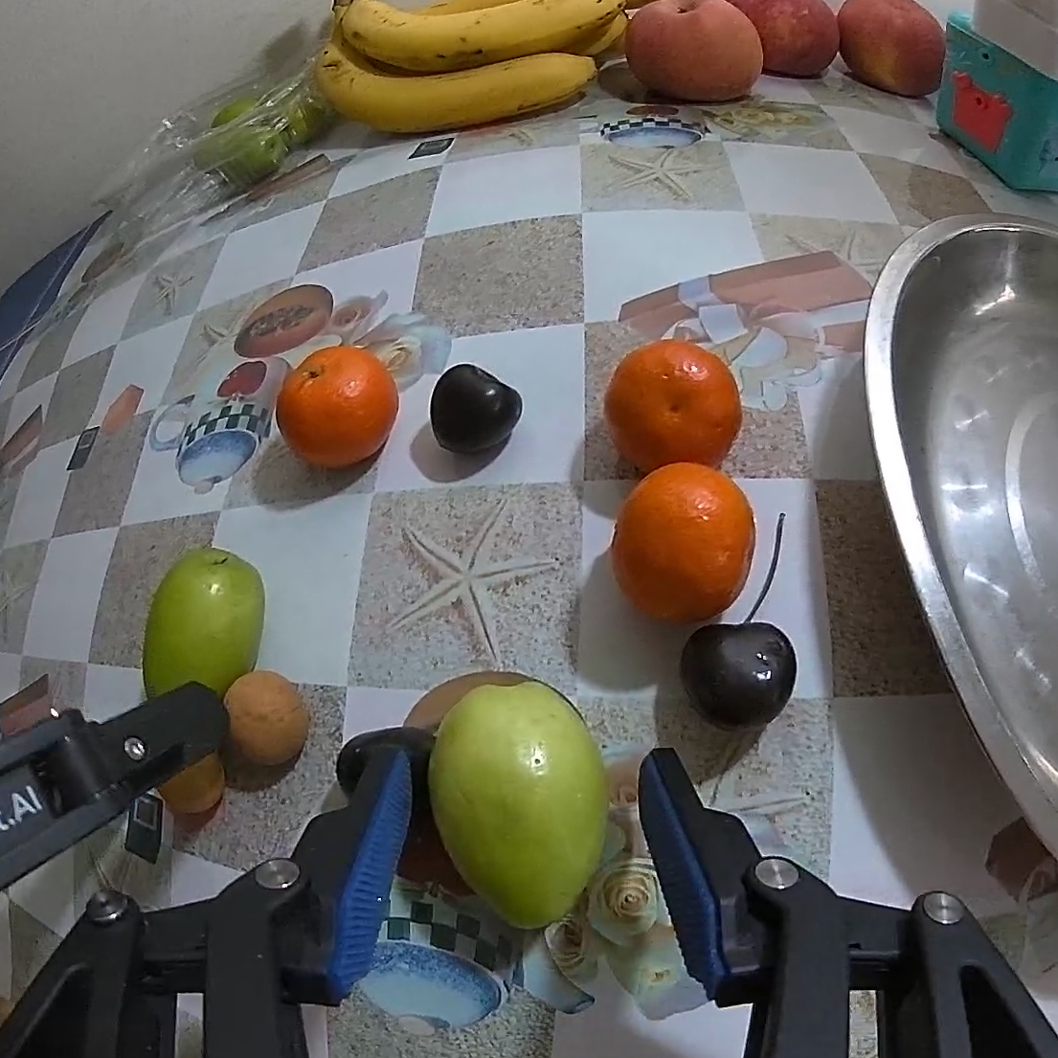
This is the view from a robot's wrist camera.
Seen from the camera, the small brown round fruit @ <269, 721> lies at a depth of 14 centimetres.
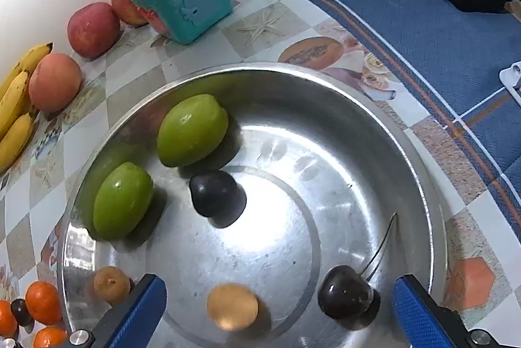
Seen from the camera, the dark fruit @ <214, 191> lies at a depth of 16 centimetres.
